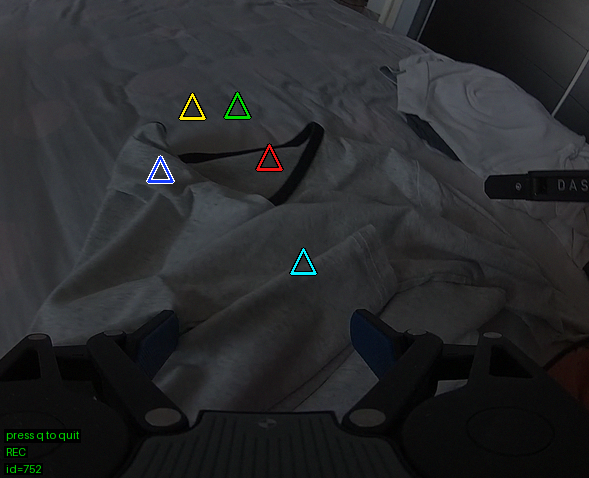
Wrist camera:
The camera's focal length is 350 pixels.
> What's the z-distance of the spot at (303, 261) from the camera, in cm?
About 21.6 centimetres.
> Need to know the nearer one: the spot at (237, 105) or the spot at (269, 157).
The spot at (269, 157).
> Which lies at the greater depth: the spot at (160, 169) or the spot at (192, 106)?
The spot at (192, 106).
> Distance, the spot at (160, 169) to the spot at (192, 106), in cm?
About 14.2 centimetres.
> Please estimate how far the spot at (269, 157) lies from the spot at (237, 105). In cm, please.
About 10.8 centimetres.
